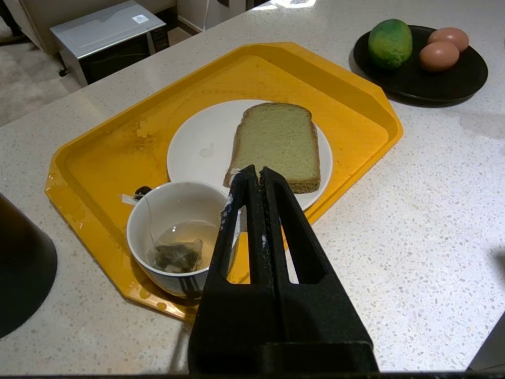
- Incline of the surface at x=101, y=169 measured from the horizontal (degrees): 1
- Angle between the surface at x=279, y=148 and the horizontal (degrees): 4
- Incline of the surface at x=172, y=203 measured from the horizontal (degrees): 71
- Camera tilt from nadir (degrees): 36
